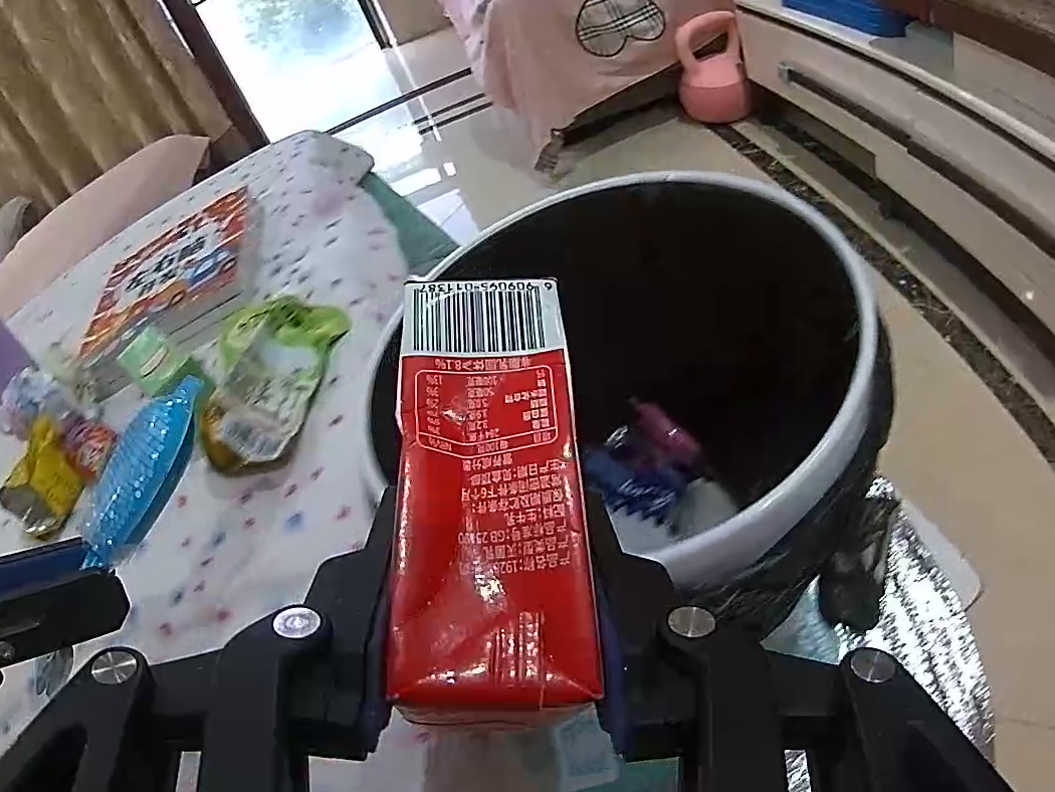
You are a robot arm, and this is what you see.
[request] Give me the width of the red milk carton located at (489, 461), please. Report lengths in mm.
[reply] 31 millimetres.
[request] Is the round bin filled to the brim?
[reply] No, it's mostly empty.
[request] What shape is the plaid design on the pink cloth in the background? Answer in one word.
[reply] Heart
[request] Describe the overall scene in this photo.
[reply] A black gripper holds a red carton with a barcode in front of a large round bin with a pale rim and dark interior. To the left, a table with a speckled cloth holds a book, crumpled wrappers and a blue item. Behind are a shiny tiled floor, a pink kettlebell, and long, low drawers along the right side.
